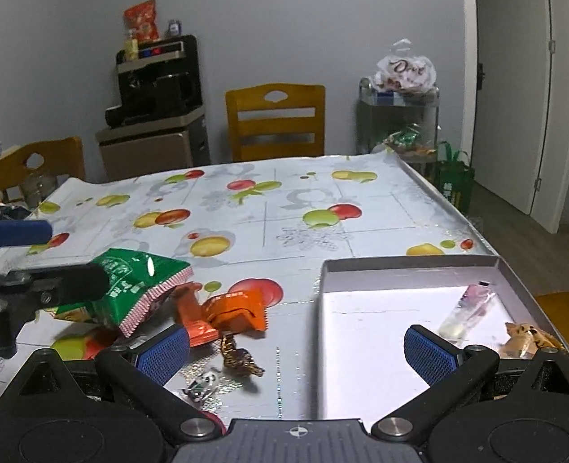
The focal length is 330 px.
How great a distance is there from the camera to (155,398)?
0.06m

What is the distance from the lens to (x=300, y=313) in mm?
313

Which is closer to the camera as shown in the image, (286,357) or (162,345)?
(162,345)

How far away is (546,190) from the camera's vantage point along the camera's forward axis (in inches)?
72.09

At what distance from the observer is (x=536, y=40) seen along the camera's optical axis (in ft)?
5.07

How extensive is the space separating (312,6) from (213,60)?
0.52 metres

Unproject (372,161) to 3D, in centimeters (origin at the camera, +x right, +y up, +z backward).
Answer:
(19.0, 15.3, -70.2)

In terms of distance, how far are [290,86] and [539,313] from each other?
1.32 m

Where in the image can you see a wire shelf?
(399,119)

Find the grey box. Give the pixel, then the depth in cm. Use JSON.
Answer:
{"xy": [381, 326], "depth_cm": 28.0}

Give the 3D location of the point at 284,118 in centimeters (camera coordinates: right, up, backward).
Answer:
(-0.2, 48.0, -137.6)

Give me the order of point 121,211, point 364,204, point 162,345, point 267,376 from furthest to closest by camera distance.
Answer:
point 121,211, point 364,204, point 267,376, point 162,345

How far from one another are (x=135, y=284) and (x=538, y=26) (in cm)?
267.8

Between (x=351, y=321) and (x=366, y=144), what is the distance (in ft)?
4.42

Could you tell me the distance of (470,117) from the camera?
1502 millimetres

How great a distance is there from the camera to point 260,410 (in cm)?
22.0

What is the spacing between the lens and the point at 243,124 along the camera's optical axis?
1.39m

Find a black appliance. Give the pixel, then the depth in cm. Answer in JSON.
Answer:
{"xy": [159, 83], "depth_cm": 128.1}

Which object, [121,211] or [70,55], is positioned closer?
[121,211]

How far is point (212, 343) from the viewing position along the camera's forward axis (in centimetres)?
28.6
